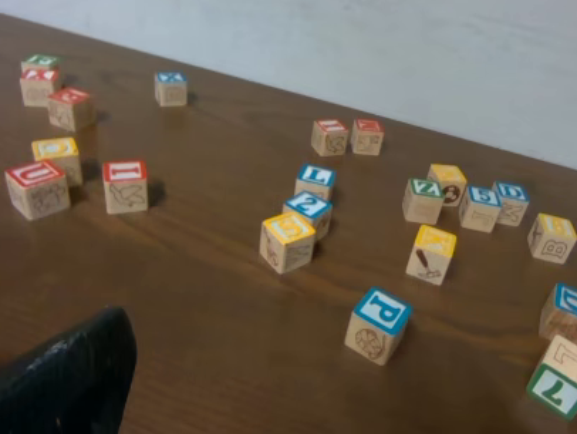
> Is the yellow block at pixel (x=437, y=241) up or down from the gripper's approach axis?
Down
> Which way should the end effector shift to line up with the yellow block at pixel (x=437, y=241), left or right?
Right
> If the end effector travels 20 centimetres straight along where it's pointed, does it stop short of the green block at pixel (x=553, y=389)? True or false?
False
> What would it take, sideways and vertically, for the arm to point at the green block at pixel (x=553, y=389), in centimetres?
11.9 centimetres to the right / 16.5 centimetres down
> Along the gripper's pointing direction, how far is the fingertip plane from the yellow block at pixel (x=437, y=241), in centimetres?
23.5 centimetres
